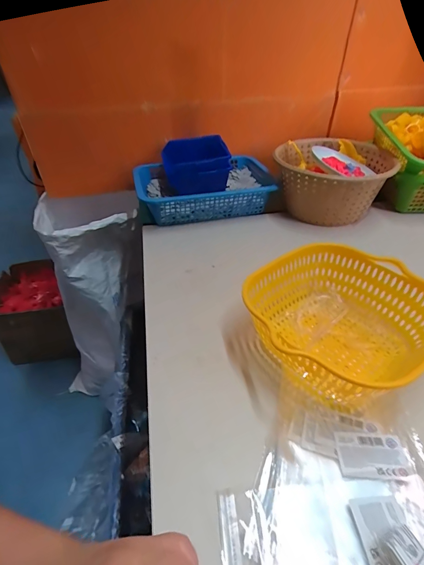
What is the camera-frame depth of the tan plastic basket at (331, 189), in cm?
66.1
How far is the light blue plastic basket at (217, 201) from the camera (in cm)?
70.0
